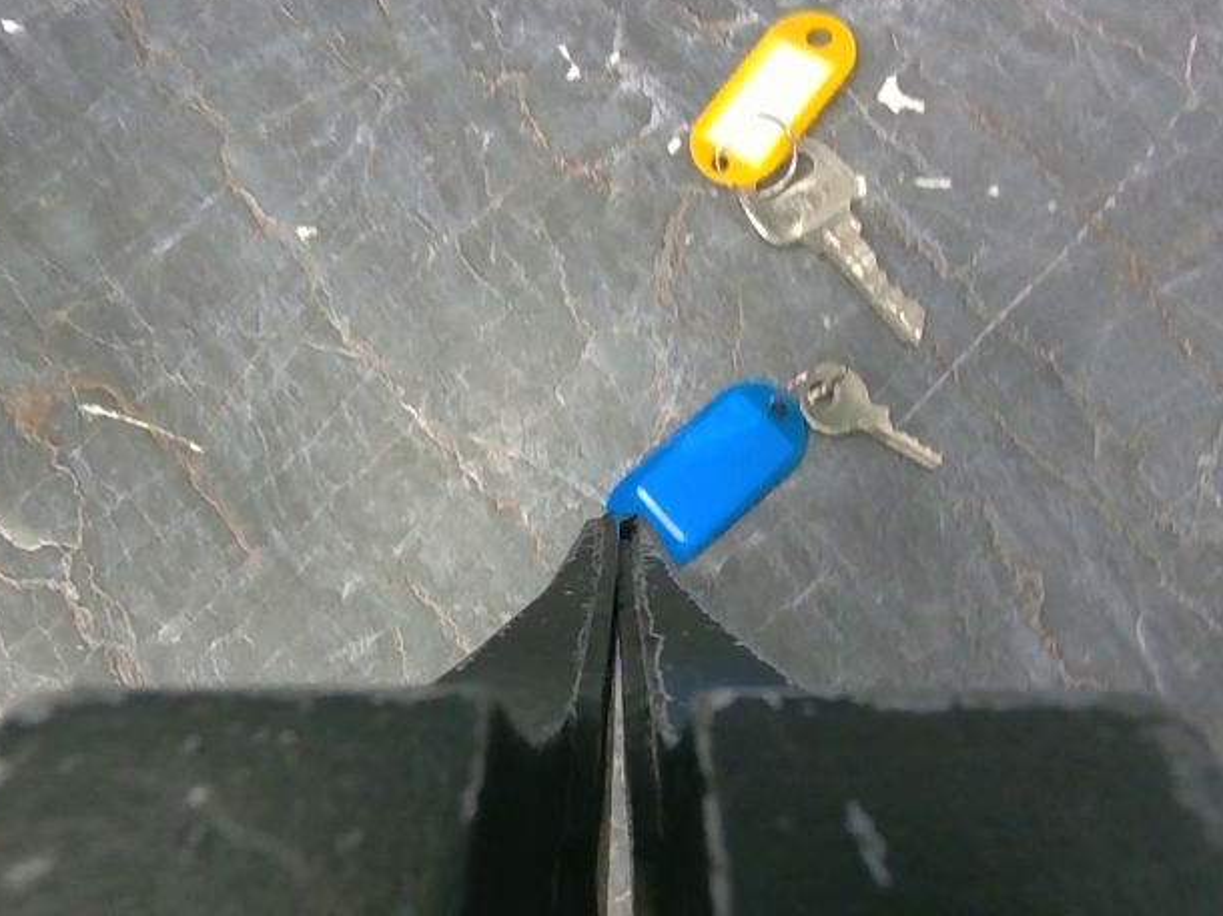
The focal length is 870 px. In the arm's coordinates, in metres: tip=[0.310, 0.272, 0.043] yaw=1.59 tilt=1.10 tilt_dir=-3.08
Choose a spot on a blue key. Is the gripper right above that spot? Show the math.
Blue key: pixel (728, 455)
Going straight down, the gripper lands at: (632, 551)
Error right in the picture ≈ 0.020 m
Error up in the picture ≈ 0.020 m
Picture right, in the arm's axes = (cos(yaw), sin(yaw)) = (cos(1.59), sin(1.59)) = (-0.019, 1.000)
Picture up, in the arm's axes = (-sin(yaw), cos(yaw)) = (-1.000, -0.019)
Move = error right · picture right + error up · picture up = 0.020 · (-0.019, 1.000) + 0.020 · (-1.000, -0.019) = (-0.020, 0.020) m
New position = tip + move = (0.310, 0.272) + (-0.020, 0.020) = (0.290, 0.292) m
Length of the move = √((-0.020)² + 0.020²) = 0.028 m
Lined up (within 0.02 m)? 0.028 ≥ 0.02, so no
